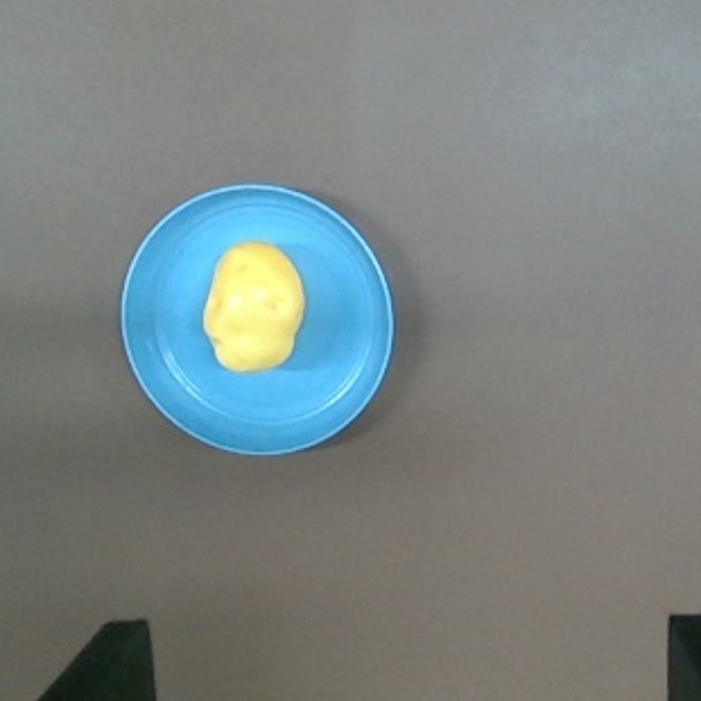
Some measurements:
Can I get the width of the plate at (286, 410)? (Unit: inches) 7.7 in
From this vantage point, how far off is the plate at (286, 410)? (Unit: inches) 25.6 in
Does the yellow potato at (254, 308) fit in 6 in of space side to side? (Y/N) Y
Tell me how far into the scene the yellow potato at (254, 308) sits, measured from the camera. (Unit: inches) 23.4 in
